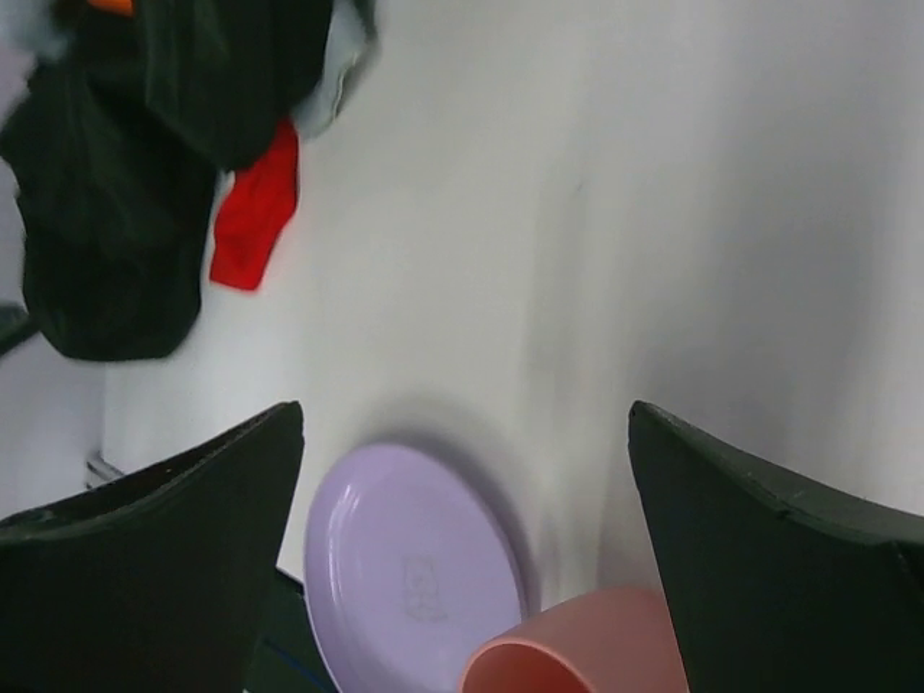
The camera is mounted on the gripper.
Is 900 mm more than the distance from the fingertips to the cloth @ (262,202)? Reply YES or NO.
YES
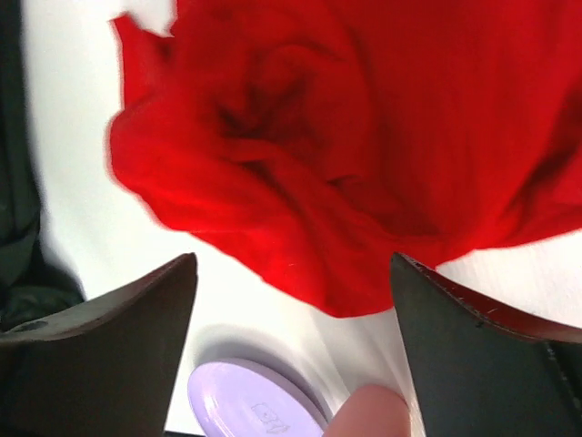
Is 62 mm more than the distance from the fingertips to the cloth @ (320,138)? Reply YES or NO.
NO
